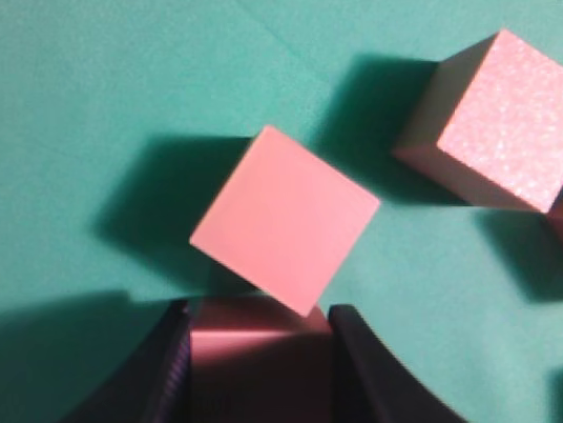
### What depth does the camera see pixel column 348, row 89 at?
A) 140 millimeters
B) 223 millimeters
A)

### Along the viewing direction, how far away is pixel column 132, row 94?
A) 63 millimeters
B) 132 millimeters
B)

### How far does the camera sit from pixel column 334, row 91?
A) 303 millimeters
B) 140 millimeters
C) 65 millimeters
B)

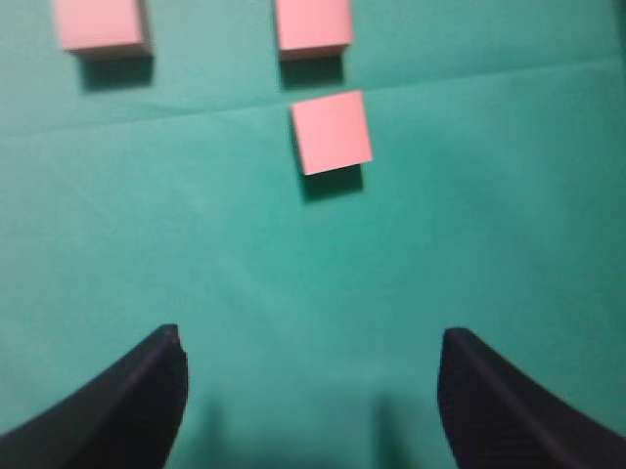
### What depth does the camera see pixel column 393, row 56 at?
A) 234 millimeters
B) 112 millimeters
C) 54 millimeters
D) 26 millimeters
A)

### Along the viewing direction, how far away is pixel column 208, row 222?
A) 138 millimeters
B) 81 millimeters
C) 236 millimeters
D) 47 millimeters
C)

### How far does the camera sit from pixel column 151, row 449?
A) 96 millimeters
B) 13 millimeters
C) 49 millimeters
D) 25 millimeters
A)

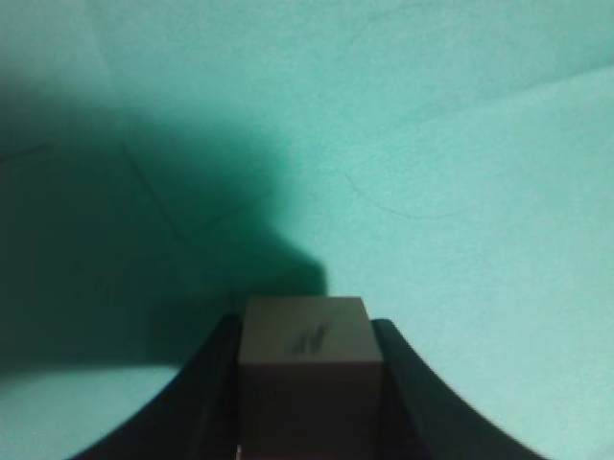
### What depth does the camera see pixel column 286, row 344 at?
A) 99 millimeters
B) 179 millimeters
A)

### Along the viewing direction, how far away is pixel column 306, row 83?
A) 123 millimeters
B) 767 millimeters
C) 226 millimeters
D) 417 millimeters
A)

### How far does the camera sit from pixel column 359, row 79?
A) 65 millimeters
B) 33 millimeters
C) 127 millimeters
C)

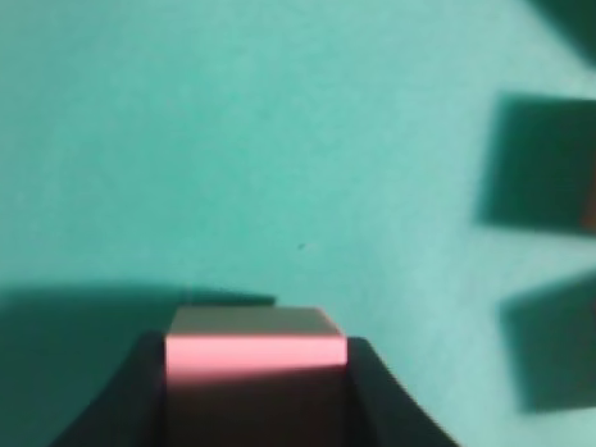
### What depth does the camera see pixel column 128, row 210 at?
A) 79 millimeters
B) 385 millimeters
C) 227 millimeters
D) 134 millimeters
D)

### Along the viewing direction, how far away is pixel column 428, row 349?
A) 320 millimeters
B) 667 millimeters
C) 154 millimeters
C)

### How far does the camera sit from pixel column 400, row 133?
A) 306 millimeters
B) 66 millimeters
C) 657 millimeters
D) 142 millimeters
D)

